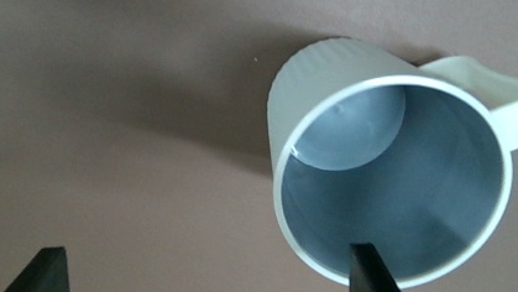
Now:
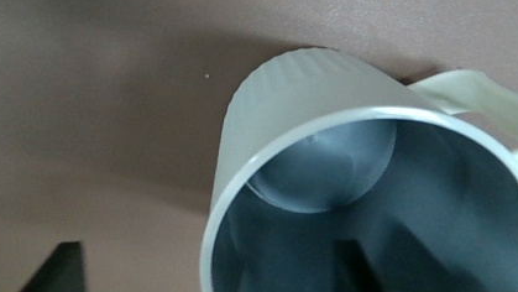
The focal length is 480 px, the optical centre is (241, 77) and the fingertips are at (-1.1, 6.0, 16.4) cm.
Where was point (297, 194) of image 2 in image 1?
[329, 155]
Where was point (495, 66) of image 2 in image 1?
[485, 53]
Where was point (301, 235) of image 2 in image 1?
[334, 187]
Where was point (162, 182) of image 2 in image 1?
[219, 145]
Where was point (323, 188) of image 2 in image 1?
[347, 149]
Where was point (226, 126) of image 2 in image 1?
[273, 99]
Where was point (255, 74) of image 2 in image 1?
[295, 58]
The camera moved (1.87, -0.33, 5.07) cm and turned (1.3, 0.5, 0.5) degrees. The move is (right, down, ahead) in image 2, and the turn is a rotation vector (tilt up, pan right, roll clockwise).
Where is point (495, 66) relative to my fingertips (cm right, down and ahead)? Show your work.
Match in image 1: (485, 53)
Lens distortion: small
Corrected for the turn = (485, 53) rotated by (-1.3, -0.5, -0.5) degrees = (479, 62)
Shift in x = 479 - 495 = -16 px
Pixels from centre = 479 - 241 = 238 px
Depth = (focal length * move right - pixels from centre * move ahead) / shift = (480 * 1.87 - 238 * 5.07) / (-16) = (897.6 - 1206.66) / (-16) = -309.06 / (-16) = 19.3 cm
Right of the camera = (x - centre x) * depth / focal length = (495 - 241) * 19.3 / 480 = 10.2 cm
Down from the camera = (y - centre y) * depth / focal length = (66 - 77) * 19.3 / 480 = -0.4 cm
Offset = (right, down, depth) - fingertips = (10.2, -0.4, 19.3) - (-1.1, 6.0, 16.4) = (11.3, -6.4, 2.9) cm
Between the fingers? no
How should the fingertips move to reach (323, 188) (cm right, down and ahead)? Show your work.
Match in image 1: (347, 149)
Lens distortion: small
Corrected for the turn = (347, 149) rotated by (-1.3, -0.5, -0.5) degrees = (344, 159)
Shift in y = 159 - 188 = -29 px
Pixels from centre = 159 - 77 = 82 px
Depth = (focal length * move down - pixels from centre * move ahead) / shift = (480 * (-0.33) - 82 * 5.07) / (-29) = (-158.4 - 415.74) / (-29) = -574.14 / (-29) = 19.8 cm
Right of the camera = (x - centre x) * depth / focal length = (323 - 241) * 19.8 / 480 = 3.4 cm
Down from the camera = (y - centre y) * depth / focal length = (188 - 77) * 19.8 / 480 = 4.6 cm
Offset = (right, down, depth) - fingertips = (3.4, 4.6, 19.8) - (-1.1, 6.0, 16.4) = (4.5, -1.4, 3.4) cm
Between the fingers? no
